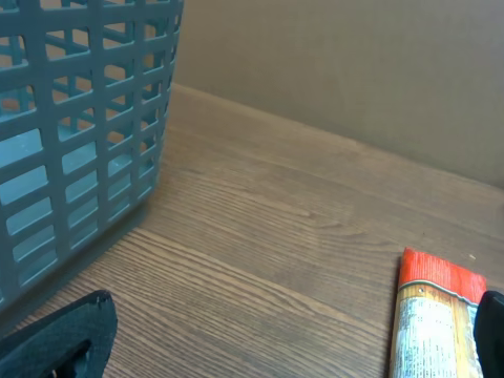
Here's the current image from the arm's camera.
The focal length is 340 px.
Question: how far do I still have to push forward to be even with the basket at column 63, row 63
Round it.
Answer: 11 cm

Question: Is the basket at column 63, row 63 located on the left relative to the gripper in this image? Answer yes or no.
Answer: yes

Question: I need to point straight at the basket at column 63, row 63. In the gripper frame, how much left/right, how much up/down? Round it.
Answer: 12 cm to the left, 5 cm up

